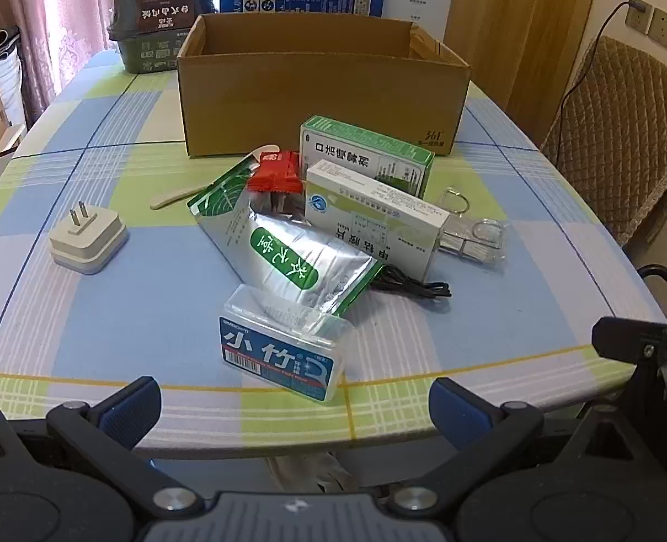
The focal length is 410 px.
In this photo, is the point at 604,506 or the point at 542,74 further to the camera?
the point at 542,74

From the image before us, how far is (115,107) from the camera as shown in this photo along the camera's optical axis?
0.507m

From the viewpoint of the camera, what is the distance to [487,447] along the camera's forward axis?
0.076 m

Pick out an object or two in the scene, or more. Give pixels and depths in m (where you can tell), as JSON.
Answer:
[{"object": "black cable", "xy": [415, 288]}, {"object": "clear floss-pick case", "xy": [285, 351]}, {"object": "silver-green pouch", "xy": [288, 255], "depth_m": 0.294}, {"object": "white medicine box", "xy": [376, 216], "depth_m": 0.313}, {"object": "open cardboard box", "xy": [321, 100], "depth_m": 0.404}, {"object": "red packet", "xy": [277, 172], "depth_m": 0.340}]

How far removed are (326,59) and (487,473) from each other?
15.39 inches

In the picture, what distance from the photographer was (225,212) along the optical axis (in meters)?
0.324

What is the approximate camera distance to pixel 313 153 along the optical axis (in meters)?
0.334

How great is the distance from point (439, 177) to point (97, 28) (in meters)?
1.462

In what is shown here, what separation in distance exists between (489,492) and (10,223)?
464 mm

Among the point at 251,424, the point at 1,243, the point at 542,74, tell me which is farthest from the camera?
the point at 542,74

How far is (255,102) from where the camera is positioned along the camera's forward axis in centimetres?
39.3

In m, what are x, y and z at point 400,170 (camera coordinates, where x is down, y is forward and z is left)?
(-0.077, 0.312, -0.053)

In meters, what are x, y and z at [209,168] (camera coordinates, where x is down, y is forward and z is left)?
(-0.112, 0.422, 0.132)

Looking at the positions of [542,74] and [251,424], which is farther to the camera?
[542,74]

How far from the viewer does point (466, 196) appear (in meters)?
0.444

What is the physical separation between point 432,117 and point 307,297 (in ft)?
0.940

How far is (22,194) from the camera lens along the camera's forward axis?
365 millimetres

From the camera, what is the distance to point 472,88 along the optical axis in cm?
68.5
